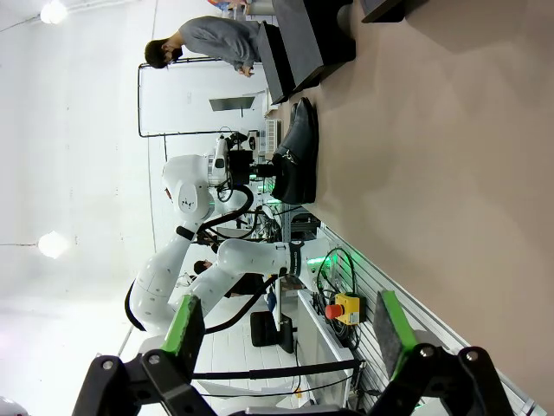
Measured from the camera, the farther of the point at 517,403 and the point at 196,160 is the point at 196,160.
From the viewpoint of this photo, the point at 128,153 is 481.0 cm away.
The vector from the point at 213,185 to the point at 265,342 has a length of 214.3 cm.
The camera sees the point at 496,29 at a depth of 18.5 cm.
